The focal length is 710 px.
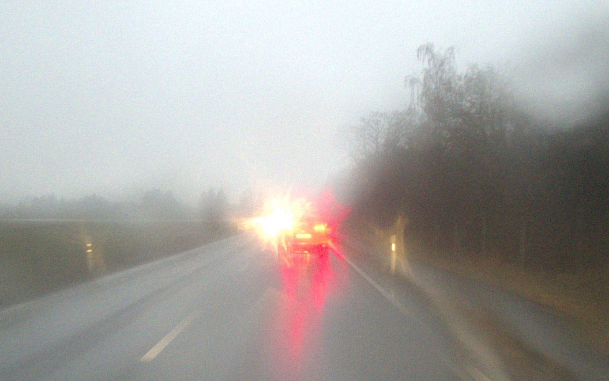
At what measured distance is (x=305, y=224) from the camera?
23767 millimetres

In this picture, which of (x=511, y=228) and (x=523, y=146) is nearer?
(x=523, y=146)

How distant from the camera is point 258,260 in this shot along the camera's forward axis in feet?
77.7

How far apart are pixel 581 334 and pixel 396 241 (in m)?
9.72

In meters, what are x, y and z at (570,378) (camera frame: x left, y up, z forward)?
(-2.80, -1.88, 7.41)

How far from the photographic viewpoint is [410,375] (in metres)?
7.03

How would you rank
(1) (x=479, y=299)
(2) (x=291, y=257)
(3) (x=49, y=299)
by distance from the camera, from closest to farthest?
1. (1) (x=479, y=299)
2. (3) (x=49, y=299)
3. (2) (x=291, y=257)

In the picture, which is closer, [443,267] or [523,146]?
[523,146]

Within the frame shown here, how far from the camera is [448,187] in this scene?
31.2m

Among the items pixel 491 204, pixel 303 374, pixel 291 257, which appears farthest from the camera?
pixel 491 204

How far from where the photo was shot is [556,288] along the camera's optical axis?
1648 centimetres

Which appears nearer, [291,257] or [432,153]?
[291,257]

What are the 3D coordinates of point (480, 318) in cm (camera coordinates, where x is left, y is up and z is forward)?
(-288, -200, 1155)

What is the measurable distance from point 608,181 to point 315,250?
9522 mm

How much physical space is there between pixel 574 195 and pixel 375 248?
5.68 meters

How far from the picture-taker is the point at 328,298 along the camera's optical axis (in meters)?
23.7

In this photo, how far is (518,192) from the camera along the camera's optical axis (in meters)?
25.5

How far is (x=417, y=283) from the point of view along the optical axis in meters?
18.1

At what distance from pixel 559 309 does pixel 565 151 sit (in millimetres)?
6360

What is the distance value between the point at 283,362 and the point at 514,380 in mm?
2375

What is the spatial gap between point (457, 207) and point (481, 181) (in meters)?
6.12

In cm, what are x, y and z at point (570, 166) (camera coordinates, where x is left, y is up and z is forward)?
(-721, 61, 1924)

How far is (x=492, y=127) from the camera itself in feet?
93.7
